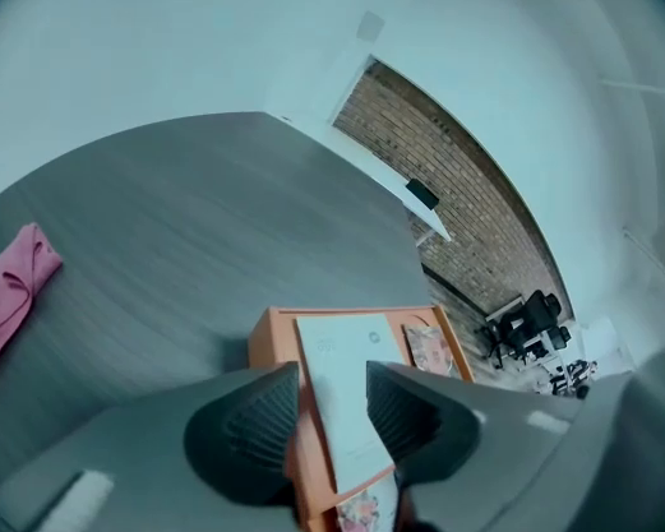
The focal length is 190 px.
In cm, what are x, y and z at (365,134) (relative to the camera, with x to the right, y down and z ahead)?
(26.6, -104.9, 137.0)

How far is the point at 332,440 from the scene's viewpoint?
0.300 ft

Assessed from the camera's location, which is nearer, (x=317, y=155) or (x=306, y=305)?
(x=306, y=305)

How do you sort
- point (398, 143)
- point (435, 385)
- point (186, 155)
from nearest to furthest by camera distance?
1. point (435, 385)
2. point (186, 155)
3. point (398, 143)

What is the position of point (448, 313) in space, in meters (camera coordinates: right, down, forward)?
(1.261, 0.507, 1.891)

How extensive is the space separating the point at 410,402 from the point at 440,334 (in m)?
0.198

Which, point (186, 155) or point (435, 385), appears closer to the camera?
point (435, 385)

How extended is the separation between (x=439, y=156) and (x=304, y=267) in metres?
1.687

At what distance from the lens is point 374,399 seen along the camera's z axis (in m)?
0.086

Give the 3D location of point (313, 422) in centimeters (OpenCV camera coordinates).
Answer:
(-1.1, 9.3, 9.5)

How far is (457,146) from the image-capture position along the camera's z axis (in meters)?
1.273

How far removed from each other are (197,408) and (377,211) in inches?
23.83

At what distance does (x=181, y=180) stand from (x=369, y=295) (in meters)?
0.355

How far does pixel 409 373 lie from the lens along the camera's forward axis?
0.074 m

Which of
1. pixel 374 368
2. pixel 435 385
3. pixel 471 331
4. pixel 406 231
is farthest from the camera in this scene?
pixel 471 331

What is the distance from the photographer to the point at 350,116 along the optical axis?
4.248 feet

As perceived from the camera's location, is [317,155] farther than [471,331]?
No

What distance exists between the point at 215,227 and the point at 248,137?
381 mm

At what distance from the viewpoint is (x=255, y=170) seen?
367 mm

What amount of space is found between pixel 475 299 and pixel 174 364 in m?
2.981

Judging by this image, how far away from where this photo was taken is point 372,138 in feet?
4.532

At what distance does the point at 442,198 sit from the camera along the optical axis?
5.181ft

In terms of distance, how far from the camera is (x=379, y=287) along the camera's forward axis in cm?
34.0
